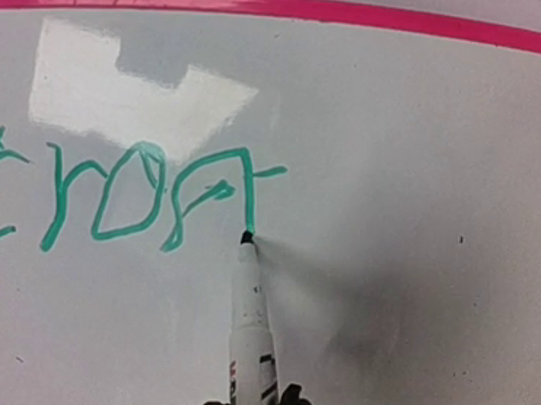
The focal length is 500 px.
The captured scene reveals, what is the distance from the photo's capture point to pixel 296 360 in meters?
0.144

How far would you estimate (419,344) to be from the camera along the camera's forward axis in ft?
0.457

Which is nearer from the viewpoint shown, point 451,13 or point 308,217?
point 308,217

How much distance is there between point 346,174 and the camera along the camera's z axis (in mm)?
128

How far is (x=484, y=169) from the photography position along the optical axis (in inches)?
4.89

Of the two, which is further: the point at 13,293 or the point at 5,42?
the point at 13,293

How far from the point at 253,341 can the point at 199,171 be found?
4.9 cm

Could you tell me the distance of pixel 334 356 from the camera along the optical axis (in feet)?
0.467

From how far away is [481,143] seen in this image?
122 mm

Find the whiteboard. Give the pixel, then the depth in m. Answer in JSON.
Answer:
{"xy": [497, 257], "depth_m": 0.130}

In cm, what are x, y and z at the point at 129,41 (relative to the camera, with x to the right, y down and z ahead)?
(-3.7, -4.2, 12.3)

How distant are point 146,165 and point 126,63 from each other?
0.091 feet

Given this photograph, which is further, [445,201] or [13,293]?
[13,293]

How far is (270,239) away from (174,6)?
0.066m

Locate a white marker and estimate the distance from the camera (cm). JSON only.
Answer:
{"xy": [253, 328], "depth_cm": 10.8}

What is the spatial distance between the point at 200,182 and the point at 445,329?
3.21 inches

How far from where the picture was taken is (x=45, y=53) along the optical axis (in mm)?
125

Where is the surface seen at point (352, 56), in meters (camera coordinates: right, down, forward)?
(0.020, -0.036, 0.120)

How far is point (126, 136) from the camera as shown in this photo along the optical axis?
13.0 cm
